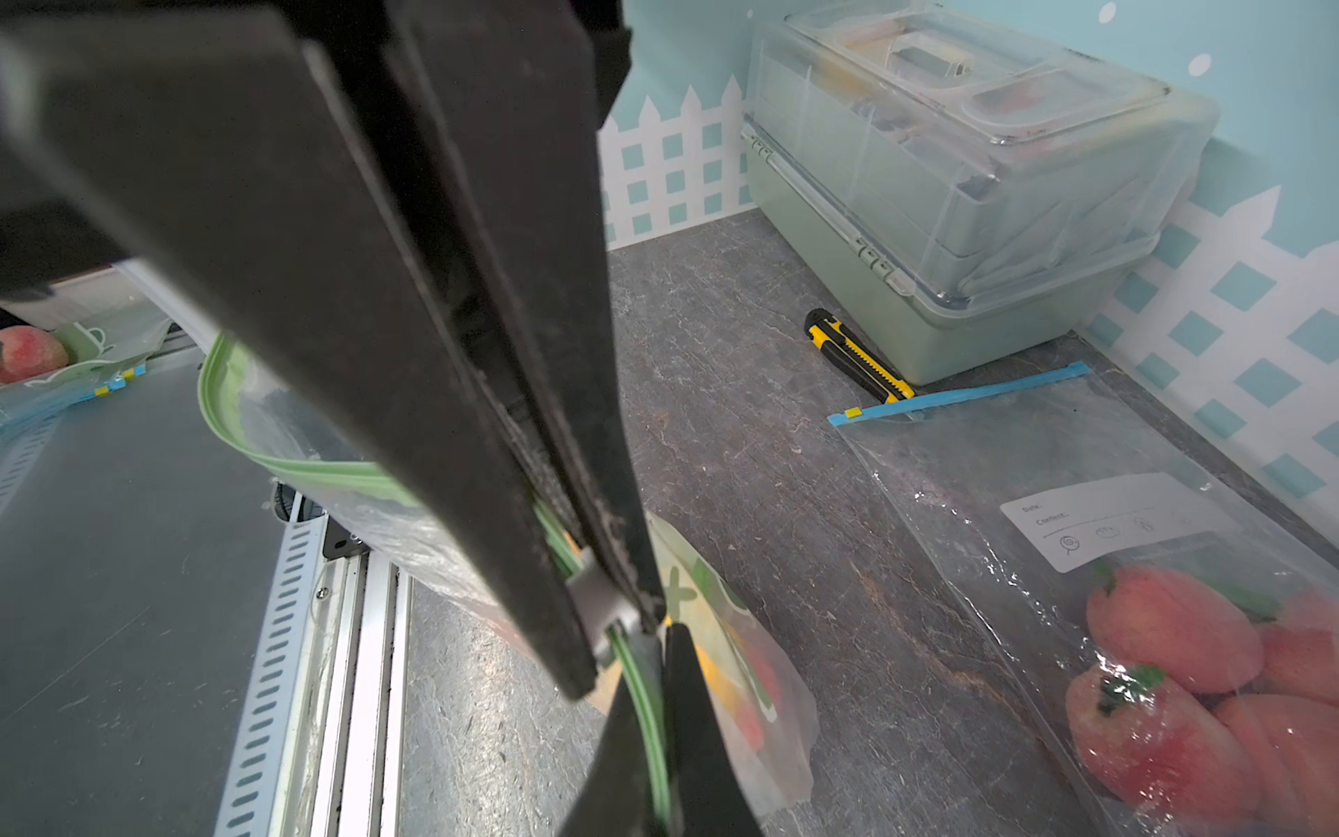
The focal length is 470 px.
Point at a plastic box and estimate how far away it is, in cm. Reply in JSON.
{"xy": [992, 161], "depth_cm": 33.1}
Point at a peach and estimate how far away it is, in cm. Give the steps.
Location: (1169, 759)
Edge pixels: (1118, 796), (1200, 705)
Size in the image = sqrt((1200 - 1118)^2 + (796 - 705)^2) = 122 px
Actual size ≈ 6.5 cm
Depth = focal length * actual size / size in the image = 470 * 6.5 / 122 = 25.0 cm
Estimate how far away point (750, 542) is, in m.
0.408
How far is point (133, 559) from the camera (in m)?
0.462
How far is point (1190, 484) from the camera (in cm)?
38.9
